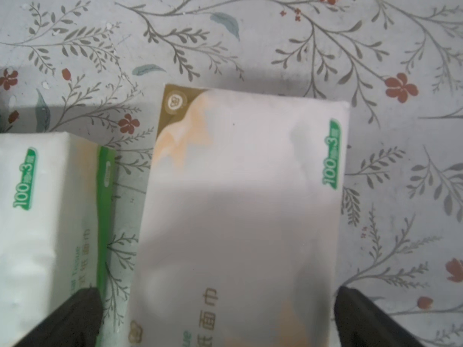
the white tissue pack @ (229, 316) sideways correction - Right 0.4 cm
